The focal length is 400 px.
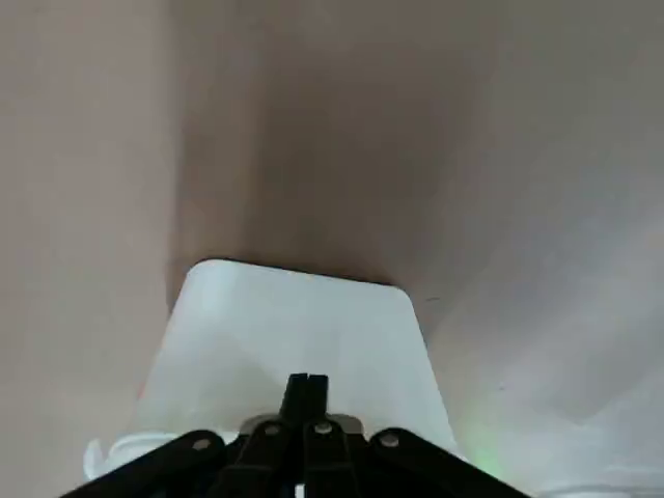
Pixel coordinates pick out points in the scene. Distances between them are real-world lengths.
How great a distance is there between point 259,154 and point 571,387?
329 mm

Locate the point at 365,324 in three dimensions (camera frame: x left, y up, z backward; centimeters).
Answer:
(-1.7, -3.8, -20.7)

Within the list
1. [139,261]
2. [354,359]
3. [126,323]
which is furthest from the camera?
[126,323]

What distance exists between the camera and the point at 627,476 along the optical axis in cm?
50.9

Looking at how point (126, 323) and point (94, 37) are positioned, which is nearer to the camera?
point (94, 37)

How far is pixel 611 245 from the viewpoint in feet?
0.754

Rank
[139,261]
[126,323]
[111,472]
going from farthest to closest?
1. [126,323]
2. [139,261]
3. [111,472]

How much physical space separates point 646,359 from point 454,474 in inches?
12.60

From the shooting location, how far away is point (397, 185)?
19.7 centimetres

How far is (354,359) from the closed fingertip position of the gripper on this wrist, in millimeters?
36

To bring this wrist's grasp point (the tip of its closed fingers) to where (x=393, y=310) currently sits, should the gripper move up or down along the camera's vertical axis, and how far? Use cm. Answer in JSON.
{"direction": "up", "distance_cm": 2.1}

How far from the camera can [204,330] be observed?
7.07 inches

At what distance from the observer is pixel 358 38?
0.498 feet

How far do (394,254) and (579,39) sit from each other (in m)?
0.127

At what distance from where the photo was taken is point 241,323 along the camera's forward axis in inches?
7.40

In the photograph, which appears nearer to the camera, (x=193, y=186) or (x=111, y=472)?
(x=111, y=472)

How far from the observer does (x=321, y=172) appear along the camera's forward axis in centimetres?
19.0

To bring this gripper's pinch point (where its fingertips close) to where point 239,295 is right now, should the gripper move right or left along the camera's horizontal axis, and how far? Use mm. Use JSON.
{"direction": "left", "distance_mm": 39}

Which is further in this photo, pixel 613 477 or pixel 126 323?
pixel 613 477

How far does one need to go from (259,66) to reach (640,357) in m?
0.348

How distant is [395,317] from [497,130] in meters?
0.106

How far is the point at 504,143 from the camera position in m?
0.184

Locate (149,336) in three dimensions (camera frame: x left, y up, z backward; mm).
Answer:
(124, -58, -270)

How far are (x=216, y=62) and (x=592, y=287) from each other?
253mm

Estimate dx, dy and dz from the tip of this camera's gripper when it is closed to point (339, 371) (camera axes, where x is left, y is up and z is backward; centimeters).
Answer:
(-1.1, 0.1, -2.3)

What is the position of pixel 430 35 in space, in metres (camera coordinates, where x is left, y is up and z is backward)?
(-0.037, 0.082, -0.152)

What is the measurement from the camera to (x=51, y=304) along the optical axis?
0.244 m
